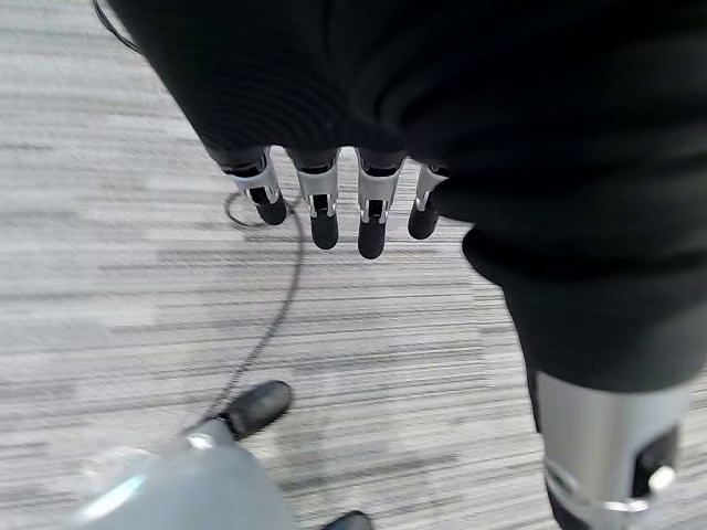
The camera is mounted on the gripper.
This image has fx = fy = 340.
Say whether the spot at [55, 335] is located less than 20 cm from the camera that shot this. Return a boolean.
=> False
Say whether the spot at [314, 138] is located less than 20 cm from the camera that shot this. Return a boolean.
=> True
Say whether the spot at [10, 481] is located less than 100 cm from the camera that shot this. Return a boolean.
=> True
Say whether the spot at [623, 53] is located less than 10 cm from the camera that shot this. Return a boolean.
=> True
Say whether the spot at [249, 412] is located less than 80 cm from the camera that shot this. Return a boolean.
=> True
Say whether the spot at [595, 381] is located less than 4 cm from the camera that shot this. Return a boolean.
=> False
